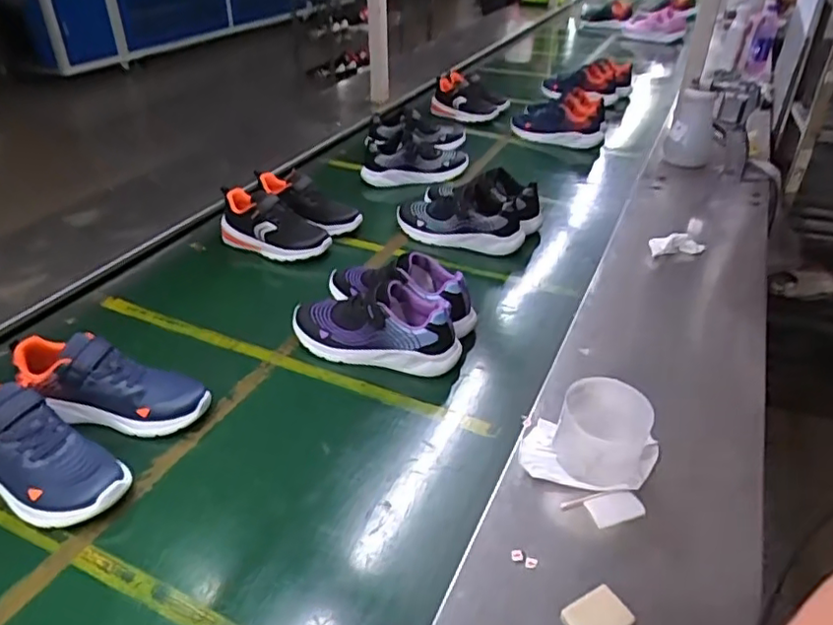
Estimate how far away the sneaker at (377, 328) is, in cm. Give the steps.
Opposite edges: (292, 318), (462, 348)
Real span parallel to the image plane ≈ 25.6 cm
Apparent span = √((462 - 292)² + (348 - 318)²) = 173 px
Focal length ≈ 620 px
Distance = focal length · real span / apparent span = 620 · 25.6 / 173 = 91.7 cm
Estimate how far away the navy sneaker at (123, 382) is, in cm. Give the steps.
Opposite edges: (13, 346), (191, 425)
Real span parallel to the image plane ≈ 24.4 cm
Apparent span = √((191 - 13)² + (425 - 346)²) = 195 px
Distance = focal length · real span / apparent span = 620 · 24.4 / 195 = 77.6 cm
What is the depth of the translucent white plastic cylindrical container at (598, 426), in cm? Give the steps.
Opposite edges: (604, 376), (604, 486)
Real span parallel to the image plane ≈ 12.3 cm
Apparent span = 486 - 376 = 110 px
Distance = focal length · real span / apparent span = 620 · 12.3 / 110 = 69.3 cm
